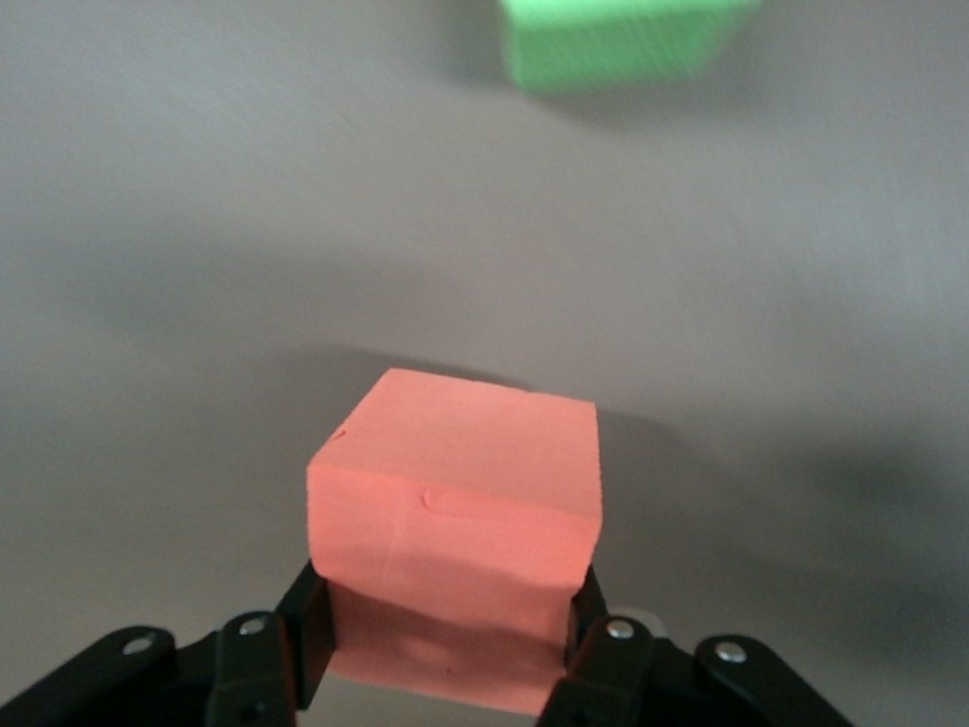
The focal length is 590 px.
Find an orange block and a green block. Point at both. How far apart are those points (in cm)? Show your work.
Orange block: pixel (456, 491), depth ≈ 11.6 cm
Green block: pixel (563, 44), depth ≈ 16.2 cm
Gap across the image ≈ 11.7 cm
Depth gap = 16.2 − 11.6 = 4.6 cm
Total distance = √(gap across the image² + depth gap²) = √(11.7² + 4.6²) = 12.6 cm
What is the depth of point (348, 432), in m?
0.130
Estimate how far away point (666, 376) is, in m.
0.214
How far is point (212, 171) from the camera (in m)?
0.213
